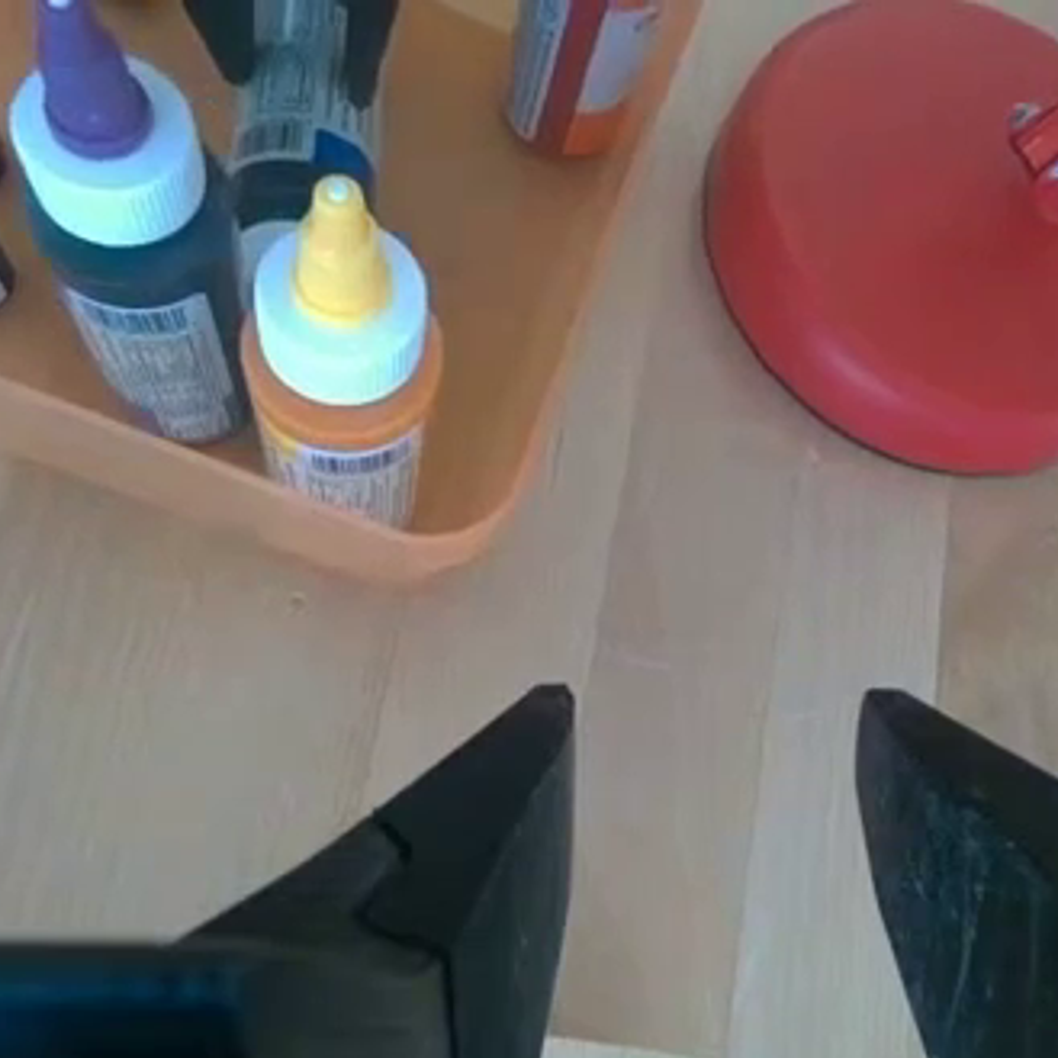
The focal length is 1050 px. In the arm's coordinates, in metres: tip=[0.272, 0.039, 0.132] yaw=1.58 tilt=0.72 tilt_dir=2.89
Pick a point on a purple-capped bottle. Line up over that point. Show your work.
Purple-capped bottle: pixel (104, 194)
Going straight down, the gripper lands at: (522, 852)
Offset right in the image ≈ -0.083 m
Offset up in the image ≈ 0.093 m
Image right, in the arm's axes = (cos(yaw), sin(yaw)) = (cos(1.58), sin(1.58)) = (-0.009, 1.000)
Image up, in the arm's axes = (-sin(yaw), cos(yaw)) = (-1.000, -0.009)
Move = offset right × image right + offset up × image up = -0.083 × (-0.009, 1.000) + 0.093 × (-1.000, -0.009) = (-0.092, -0.084) m
New position = tip + move = (0.272, 0.039) + (-0.092, -0.084) = (0.180, -0.045) m
Length of the move = √((-0.092)² + (-0.084)²) = 0.125 m
Lined up to begin with (within 0.02 m)? 0.125 ≥ 0.02, so no
